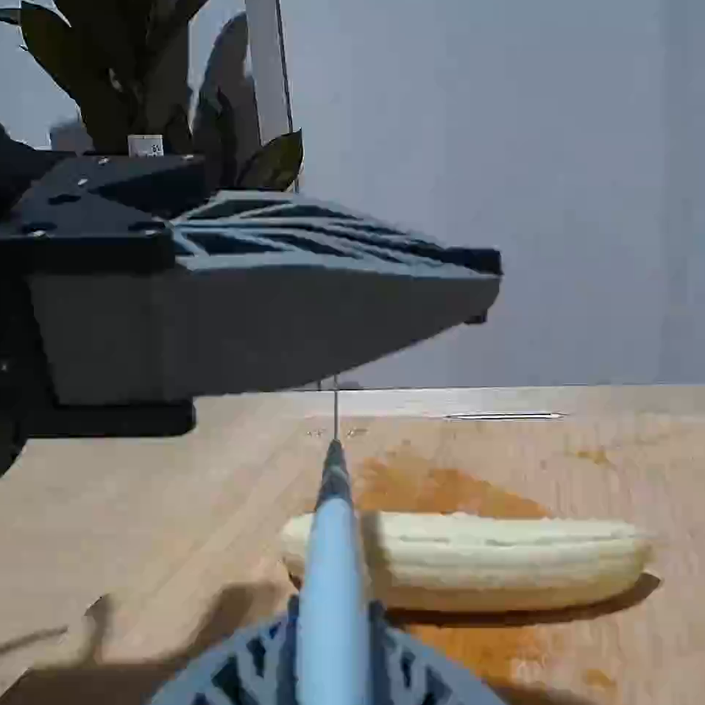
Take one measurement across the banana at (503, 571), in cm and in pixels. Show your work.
Real size ≈ 2.7 cm
Endpoints: (503, 611), (505, 520)
Size in pixels = √((505 - 503)² + (611 - 520)²) = 91 px
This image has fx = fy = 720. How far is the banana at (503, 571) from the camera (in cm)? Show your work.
Distance = focal length × real size / size in pixels = 720 × 2.7 / 91 = 21.4 cm
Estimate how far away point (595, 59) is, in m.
1.371
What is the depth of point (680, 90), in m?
1.206
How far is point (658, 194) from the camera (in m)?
1.423
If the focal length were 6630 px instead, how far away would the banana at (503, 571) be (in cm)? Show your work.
Distance = focal length × real size / size in pixels = 6630 × 2.7 / 91 = 196.7 cm
